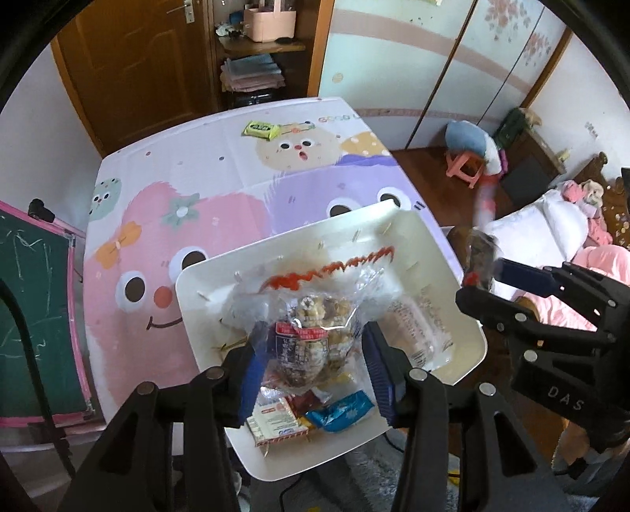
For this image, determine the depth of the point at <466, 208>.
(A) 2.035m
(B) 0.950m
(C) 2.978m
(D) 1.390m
(D)
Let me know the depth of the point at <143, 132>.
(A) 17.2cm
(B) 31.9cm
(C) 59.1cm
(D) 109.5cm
(D)
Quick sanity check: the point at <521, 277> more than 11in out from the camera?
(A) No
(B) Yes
(A)
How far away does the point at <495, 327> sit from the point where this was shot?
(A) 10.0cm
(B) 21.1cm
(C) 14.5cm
(A)
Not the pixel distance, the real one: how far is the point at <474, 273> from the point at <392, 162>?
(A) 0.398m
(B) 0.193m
(A)
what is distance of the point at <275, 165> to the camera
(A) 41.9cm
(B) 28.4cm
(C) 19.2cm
(A)
